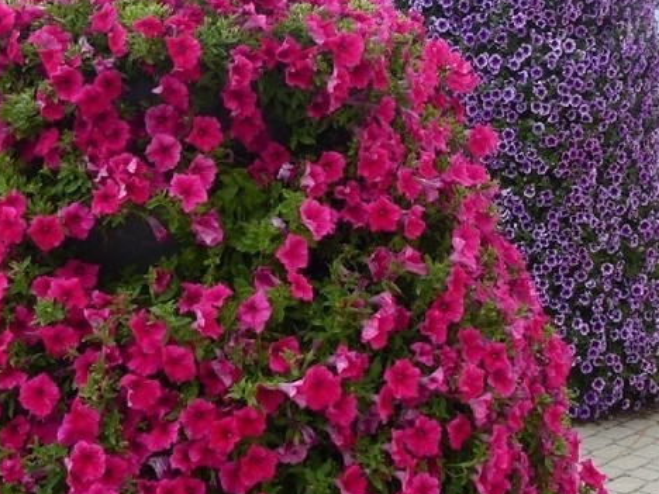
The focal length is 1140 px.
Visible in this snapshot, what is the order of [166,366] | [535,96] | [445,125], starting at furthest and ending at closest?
[535,96], [445,125], [166,366]

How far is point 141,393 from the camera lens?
7.45 ft

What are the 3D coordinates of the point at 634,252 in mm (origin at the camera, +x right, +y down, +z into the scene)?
(1581, 31, 5848)

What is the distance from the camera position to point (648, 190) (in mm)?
5811

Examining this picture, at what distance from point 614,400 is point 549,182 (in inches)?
48.3

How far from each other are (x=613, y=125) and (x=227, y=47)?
11.8ft

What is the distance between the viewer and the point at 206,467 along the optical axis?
2334 millimetres

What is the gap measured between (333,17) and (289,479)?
3.32 feet

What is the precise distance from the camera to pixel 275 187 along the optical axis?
97.7 inches

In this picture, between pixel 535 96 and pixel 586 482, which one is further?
pixel 535 96

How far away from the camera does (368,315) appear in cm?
238

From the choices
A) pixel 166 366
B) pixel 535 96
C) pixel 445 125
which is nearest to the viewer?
pixel 166 366

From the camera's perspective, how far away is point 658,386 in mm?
6106

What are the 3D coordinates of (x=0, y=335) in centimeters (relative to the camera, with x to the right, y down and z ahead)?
(-66, 18, 235)

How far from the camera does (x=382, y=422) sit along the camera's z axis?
2.41 metres

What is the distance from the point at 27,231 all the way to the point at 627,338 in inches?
161

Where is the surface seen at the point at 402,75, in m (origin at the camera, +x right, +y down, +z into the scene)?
(0.17, -0.40, 2.63)

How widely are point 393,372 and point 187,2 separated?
0.94 meters

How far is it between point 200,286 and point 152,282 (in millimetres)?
111

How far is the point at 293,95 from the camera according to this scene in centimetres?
249

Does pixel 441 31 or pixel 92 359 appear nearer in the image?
pixel 92 359

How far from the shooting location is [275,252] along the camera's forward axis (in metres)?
2.37
